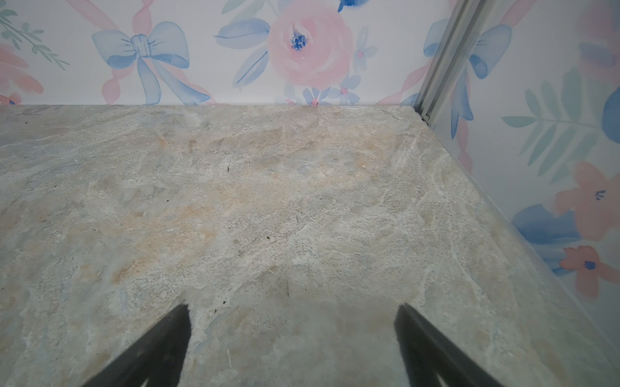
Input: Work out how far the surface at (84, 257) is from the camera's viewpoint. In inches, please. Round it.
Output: 8 in.
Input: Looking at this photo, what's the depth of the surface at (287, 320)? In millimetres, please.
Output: 173 mm.
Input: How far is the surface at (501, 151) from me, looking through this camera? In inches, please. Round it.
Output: 12 in.
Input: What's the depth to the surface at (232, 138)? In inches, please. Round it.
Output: 13 in.
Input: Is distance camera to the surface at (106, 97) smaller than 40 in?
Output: Yes.
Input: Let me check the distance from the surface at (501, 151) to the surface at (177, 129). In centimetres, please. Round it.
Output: 48 cm.
